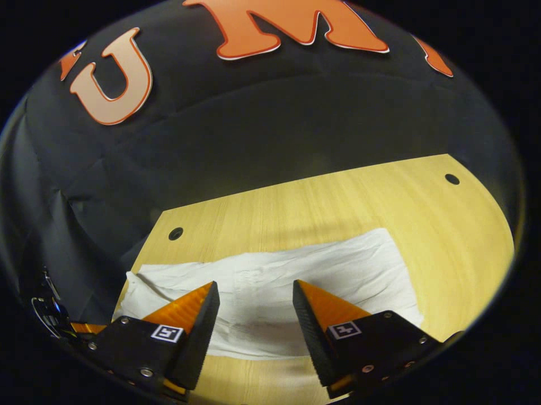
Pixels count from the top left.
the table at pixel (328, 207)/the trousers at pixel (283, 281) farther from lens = The table.
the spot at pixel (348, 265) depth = 0.268 m.
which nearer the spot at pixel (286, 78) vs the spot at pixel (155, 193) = The spot at pixel (286, 78).
